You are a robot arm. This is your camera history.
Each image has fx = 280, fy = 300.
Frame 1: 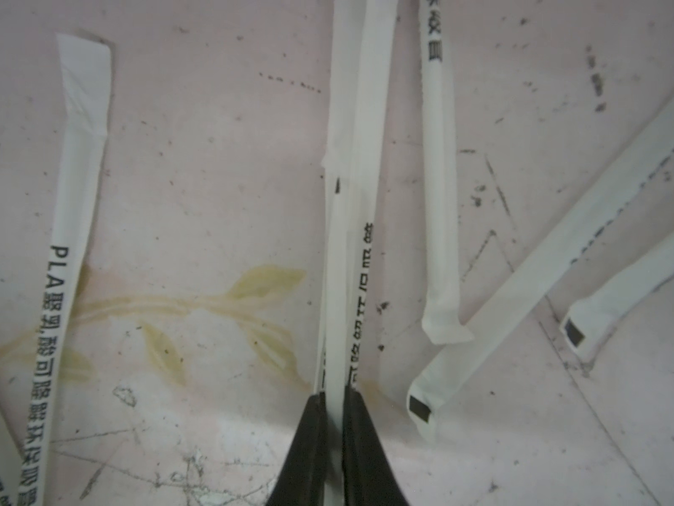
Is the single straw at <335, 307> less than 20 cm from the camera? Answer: Yes
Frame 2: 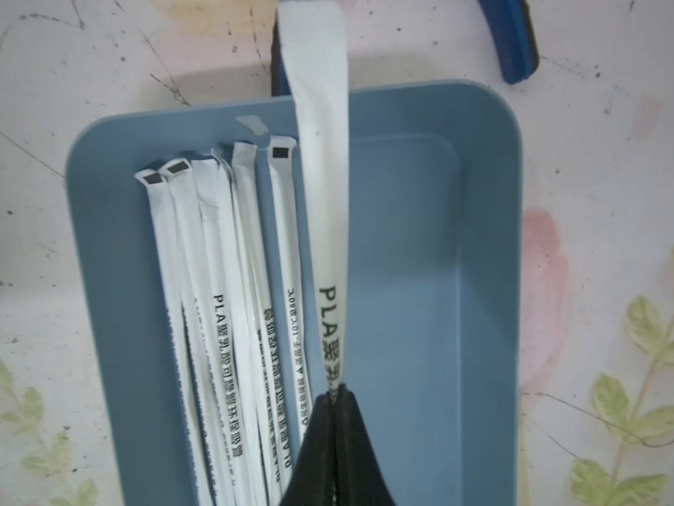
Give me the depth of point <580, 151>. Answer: About 15.1 cm
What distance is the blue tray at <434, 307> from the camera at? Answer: About 16.2 cm
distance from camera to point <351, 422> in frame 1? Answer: About 7.9 cm
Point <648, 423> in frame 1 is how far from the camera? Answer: About 10.1 cm
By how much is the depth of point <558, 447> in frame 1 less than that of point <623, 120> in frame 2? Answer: 4.7 cm
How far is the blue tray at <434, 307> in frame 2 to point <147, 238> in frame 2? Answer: About 16.4 cm
